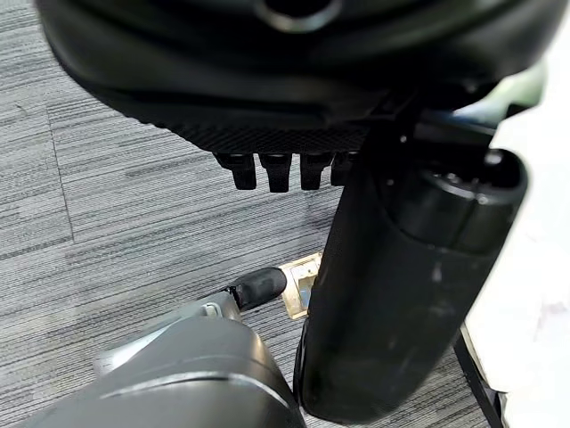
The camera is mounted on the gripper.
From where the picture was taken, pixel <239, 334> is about 145 millimeters away.
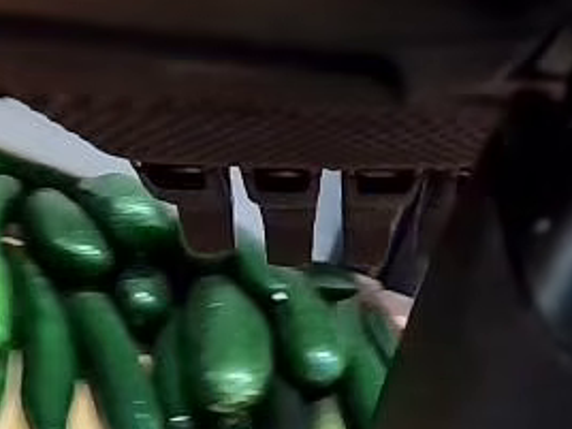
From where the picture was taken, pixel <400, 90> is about 62 millimeters away.
